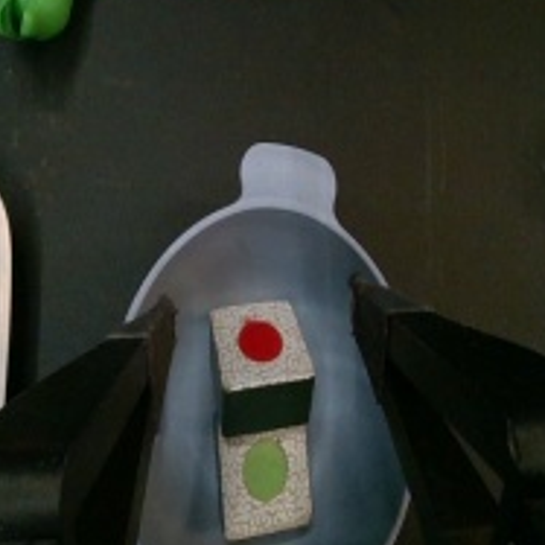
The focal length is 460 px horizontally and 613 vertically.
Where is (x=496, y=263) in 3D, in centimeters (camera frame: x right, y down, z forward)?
(11.6, -0.4, 24.1)

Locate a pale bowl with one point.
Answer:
(199, 304)

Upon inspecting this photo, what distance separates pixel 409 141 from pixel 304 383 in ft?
0.385

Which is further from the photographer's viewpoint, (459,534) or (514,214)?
(514,214)

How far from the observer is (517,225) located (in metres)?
0.244

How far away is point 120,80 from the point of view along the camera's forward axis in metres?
0.202

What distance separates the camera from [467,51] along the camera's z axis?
0.243m

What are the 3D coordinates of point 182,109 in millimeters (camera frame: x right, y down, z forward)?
(-42, -57, 208)

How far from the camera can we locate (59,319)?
19.2 cm

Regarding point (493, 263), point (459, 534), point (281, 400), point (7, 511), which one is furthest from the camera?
point (493, 263)

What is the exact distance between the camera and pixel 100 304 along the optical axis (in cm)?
19.6

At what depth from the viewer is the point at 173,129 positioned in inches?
8.13

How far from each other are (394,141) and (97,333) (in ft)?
0.518

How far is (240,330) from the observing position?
0.591ft

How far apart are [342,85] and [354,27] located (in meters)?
0.025

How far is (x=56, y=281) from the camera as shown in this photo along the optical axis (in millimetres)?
192

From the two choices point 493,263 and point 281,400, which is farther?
point 493,263

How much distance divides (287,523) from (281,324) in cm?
5.6
